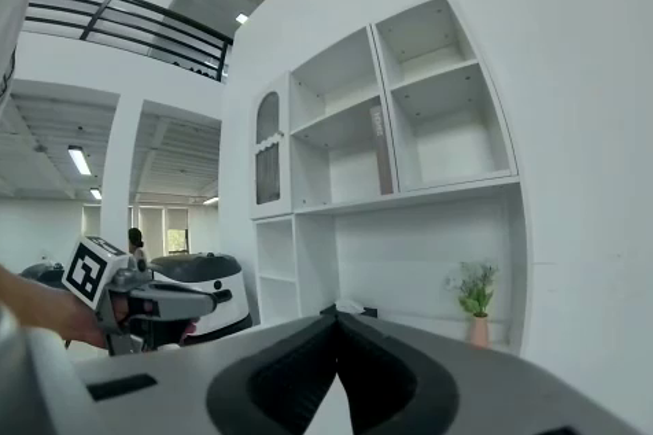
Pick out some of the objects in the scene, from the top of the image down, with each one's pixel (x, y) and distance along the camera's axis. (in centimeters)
book: [376, 111]; 56.3 cm
green plant: [473, 284]; 51.2 cm
pink vase: [479, 328]; 48.8 cm

